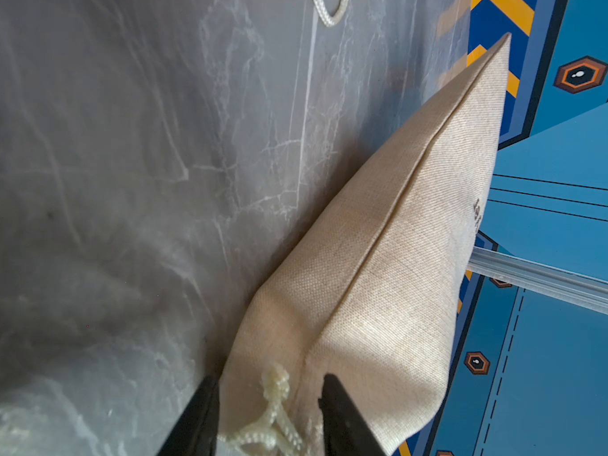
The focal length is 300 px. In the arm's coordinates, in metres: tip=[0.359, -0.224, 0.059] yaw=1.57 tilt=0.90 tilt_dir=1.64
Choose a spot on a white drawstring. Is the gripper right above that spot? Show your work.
White drawstring: pixel (330, 20)
Spot straight below the gripper: (272, 391)
Offset right in the image ≈ 0.086 m
Offset up in the image ≈ 0.107 m
Image right, in the arm's axes = (cos(yaw), sin(yaw)) = (cos(1.57), sin(1.57)) = (0.001, 1.000)
Image up, in the arm's axes = (-sin(yaw), cos(yaw)) = (-1.000, 0.001)
Move = offset right × image right + offset up × image up = 0.086 × (0.001, 1.000) + 0.107 × (-1.000, 0.001) = (-0.107, 0.086) m
Target = tip + move = (0.359, -0.224) + (-0.107, 0.086) = (0.252, -0.138) m
Length of the move = √((-0.107)² + 0.086²) = 0.137 m
Lined up (within 0.02 m)? 0.137 ≥ 0.02, so no
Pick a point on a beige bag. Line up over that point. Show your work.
Beige bag: pixel (351, 313)
Spot straight below the gripper: (272, 391)
Offset right in the image ≈ 0.050 m
Offset up in the image ≈ -0.002 m
Image right, in the arm's axes = (cos(yaw), sin(yaw)) = (cos(1.57), sin(1.57)) = (0.001, 1.000)
Image up, in the arm's axes = (-sin(yaw), cos(yaw)) = (-1.000, 0.001)
Move = offset right × image right + offset up × image up = 0.050 × (0.001, 1.000) + (-0.002) × (-1.000, 0.001) = (0.002, 0.050) m
Target = tip + move = (0.359, -0.224) + (0.002, 0.050) = (0.361, -0.174) m
Length of the move = √(0.002² + 0.050²) = 0.050 m
Already lined up (within 0.02 m)? 0.050 ≥ 0.02, so no
